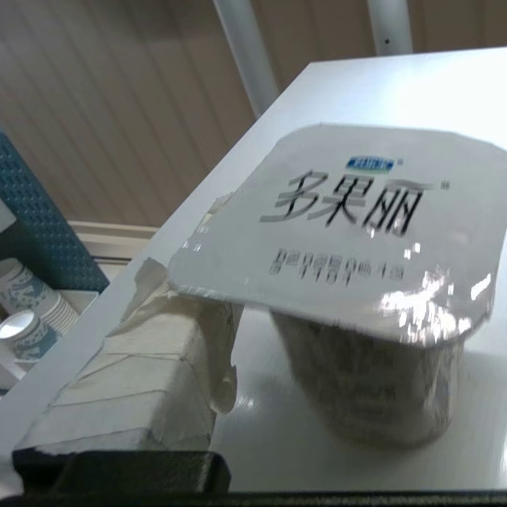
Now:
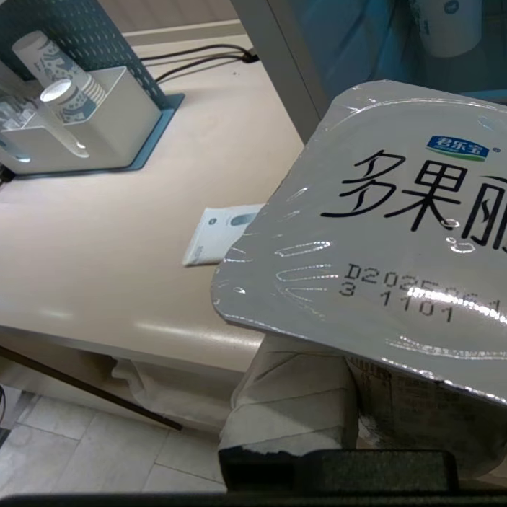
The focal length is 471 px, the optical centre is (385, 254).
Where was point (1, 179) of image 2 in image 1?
out of view
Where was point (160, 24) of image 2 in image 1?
[149, 225]
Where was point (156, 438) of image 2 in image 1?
out of view
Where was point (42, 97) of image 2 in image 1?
out of view
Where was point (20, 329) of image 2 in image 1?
out of view
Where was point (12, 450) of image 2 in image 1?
out of view
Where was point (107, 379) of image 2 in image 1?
out of view
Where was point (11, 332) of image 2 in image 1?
out of view
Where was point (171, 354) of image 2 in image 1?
out of view
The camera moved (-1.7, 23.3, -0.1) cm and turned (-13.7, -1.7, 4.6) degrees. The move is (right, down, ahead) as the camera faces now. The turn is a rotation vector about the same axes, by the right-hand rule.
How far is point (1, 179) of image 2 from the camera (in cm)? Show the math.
Match in image 1: out of view, so can't triangulate
Estimated depth ≈ 88.5 cm
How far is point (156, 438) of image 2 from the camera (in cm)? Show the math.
Match in image 1: out of view, so can't triangulate
Estimated depth ≈ 151.0 cm
